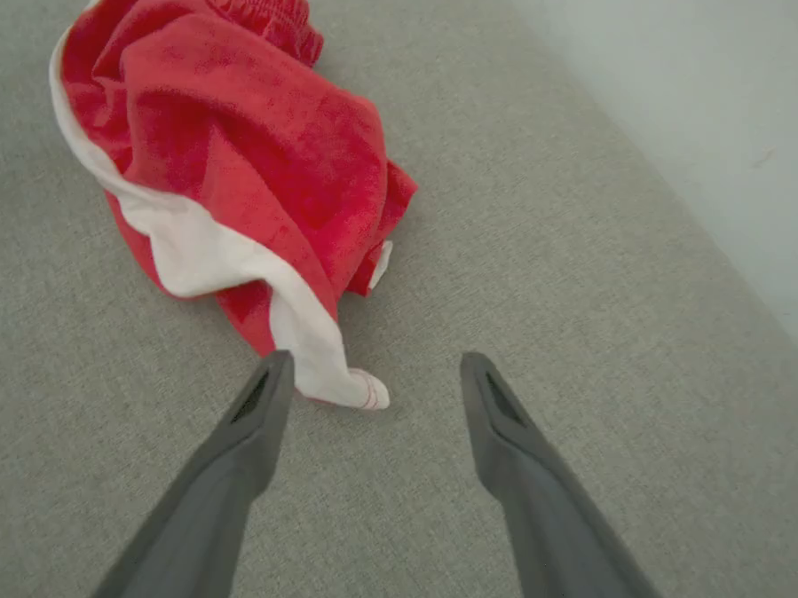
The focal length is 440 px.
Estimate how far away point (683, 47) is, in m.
0.33
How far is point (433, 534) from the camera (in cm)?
18.7
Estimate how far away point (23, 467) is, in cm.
18.2
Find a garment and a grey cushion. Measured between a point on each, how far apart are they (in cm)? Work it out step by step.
Garment: pixel (231, 150), depth ≈ 17.2 cm
Grey cushion: pixel (26, 382), depth ≈ 19.1 cm
Offset in the image plane ≈ 13.7 cm
Depth offset = 19.1 - 17.2 = 1.9 cm
Straight-line distance = √(offset in the image plane² + depth offset²) = √(13.7² + 1.9²) = 13.8 cm
